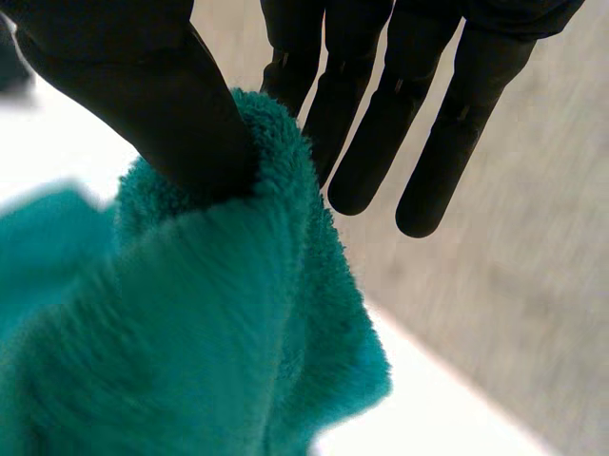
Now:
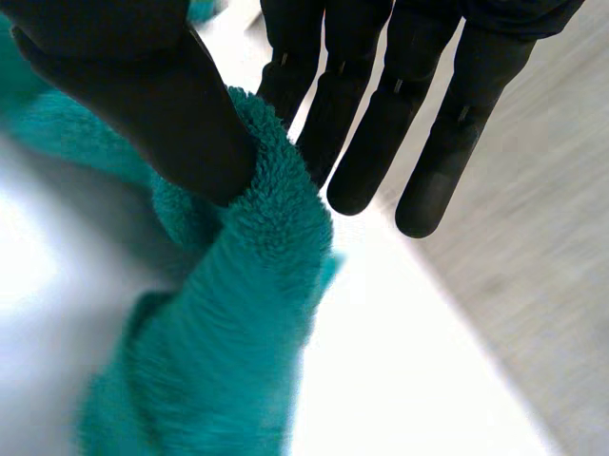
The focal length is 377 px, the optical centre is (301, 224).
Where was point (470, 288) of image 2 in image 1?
[375, 288]
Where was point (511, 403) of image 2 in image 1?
[439, 384]
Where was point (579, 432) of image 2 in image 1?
[498, 384]
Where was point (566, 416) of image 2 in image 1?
[485, 374]
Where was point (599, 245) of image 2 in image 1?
[464, 219]
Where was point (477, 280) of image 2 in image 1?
[379, 279]
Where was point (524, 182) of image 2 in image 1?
[390, 179]
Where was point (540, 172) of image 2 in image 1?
[399, 167]
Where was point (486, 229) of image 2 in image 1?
[372, 230]
